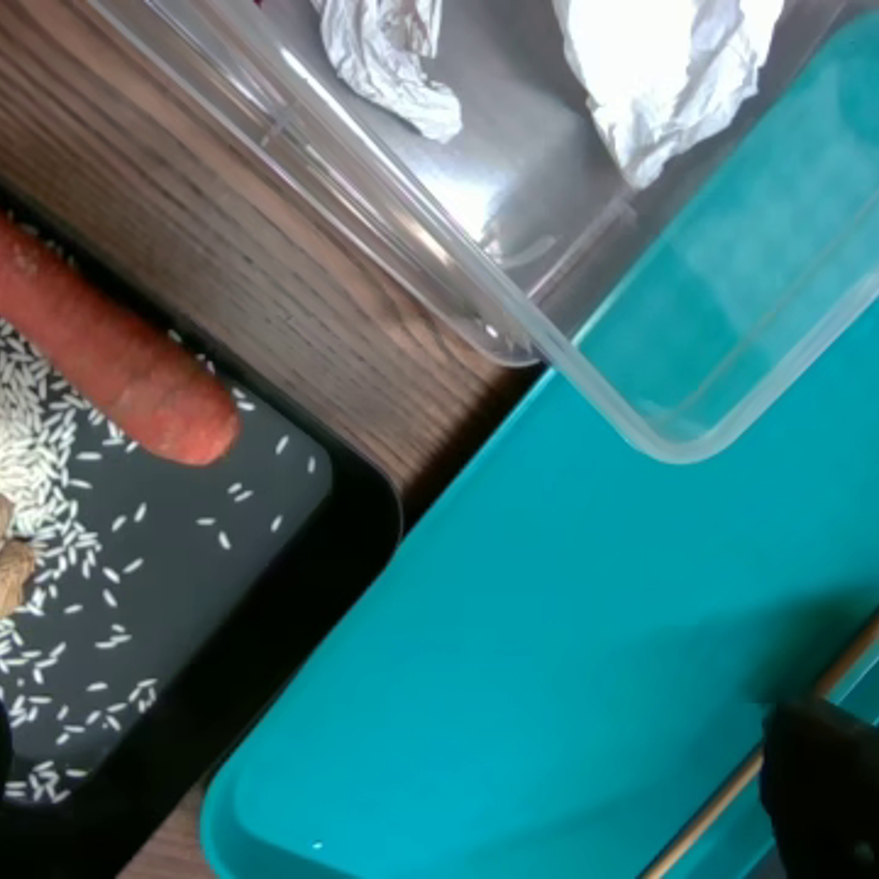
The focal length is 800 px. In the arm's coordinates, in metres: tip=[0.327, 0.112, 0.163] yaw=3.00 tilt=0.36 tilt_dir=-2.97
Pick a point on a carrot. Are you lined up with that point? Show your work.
Carrot: pixel (111, 352)
Going straight down, the gripper lands at: (212, 396)
Error right in the picture ≈ -0.026 m
Error up in the picture ≈ 0.013 m
Picture right, in the arm's axes = (cos(yaw), sin(yaw)) = (cos(3.00), sin(3.00)) = (-0.990, 0.141)
Picture up, in the arm's axes = (-sin(yaw), cos(yaw)) = (-0.141, -0.990)
Move = error right * picture right + error up * picture up = -0.026 * (-0.990, 0.141) + 0.013 * (-0.141, -0.990) = (0.024, -0.017) m
Goal = tip + move = (0.327, 0.112) + (0.024, -0.017) = (0.351, 0.095) m
Length of the move = sqrt(0.024^2 + (-0.017)^2) = 0.029 m
Lined up (within 0.02 m)? 0.029 >= 0.02, so no
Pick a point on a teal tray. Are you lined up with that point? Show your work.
Teal tray: pixel (616, 596)
Going straight down, the gripper lands at: (212, 396)
Error right in the picture ≈ 0.165 m
Error up in the picture ≈ -0.111 m
Picture right, in the arm's axes = (cos(yaw), sin(yaw)) = (cos(3.00), sin(3.00)) = (-0.990, 0.141)
Picture up, in the arm's axes = (-sin(yaw), cos(yaw)) = (-0.141, -0.990)
Move = error right * picture right + error up * picture up = 0.165 * (-0.990, 0.141) + (-0.111) * (-0.141, -0.990) = (-0.148, 0.133) m
Goal = tip + move = (0.327, 0.112) + (-0.148, 0.133) = (0.179, 0.245) m
Length of the move = sqrt((-0.148)^2 + 0.133^2) = 0.199 m
Lined up (within 0.02 m)? 0.199 >= 0.02, so no
